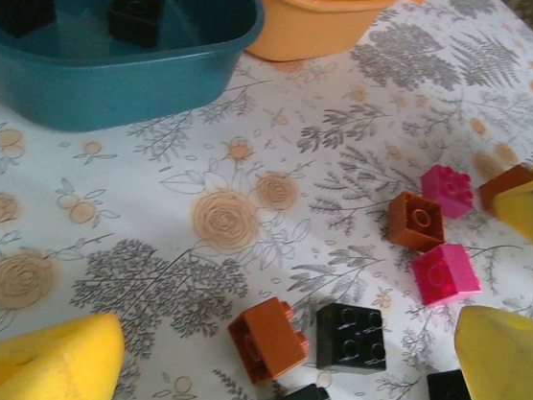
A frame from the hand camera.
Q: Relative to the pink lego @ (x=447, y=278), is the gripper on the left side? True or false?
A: true
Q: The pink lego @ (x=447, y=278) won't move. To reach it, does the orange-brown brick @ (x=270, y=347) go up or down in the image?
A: up
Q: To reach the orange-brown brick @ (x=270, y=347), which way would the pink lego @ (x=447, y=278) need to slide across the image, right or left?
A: left
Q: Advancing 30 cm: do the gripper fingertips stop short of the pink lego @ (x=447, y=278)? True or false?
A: false
